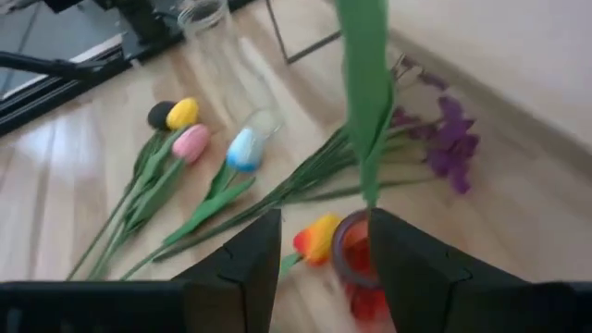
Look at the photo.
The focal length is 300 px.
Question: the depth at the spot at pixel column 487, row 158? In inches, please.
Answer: 10.3 in.

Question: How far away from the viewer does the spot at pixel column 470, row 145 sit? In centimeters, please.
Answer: That's 25.8 cm.

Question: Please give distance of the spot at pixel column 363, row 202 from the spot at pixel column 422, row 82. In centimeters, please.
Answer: Around 15.0 cm, point to point.

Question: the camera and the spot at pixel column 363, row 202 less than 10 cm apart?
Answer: No.

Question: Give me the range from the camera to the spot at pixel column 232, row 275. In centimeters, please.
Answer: 6.0 cm, roughly.

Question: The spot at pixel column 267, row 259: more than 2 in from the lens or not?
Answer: Yes.

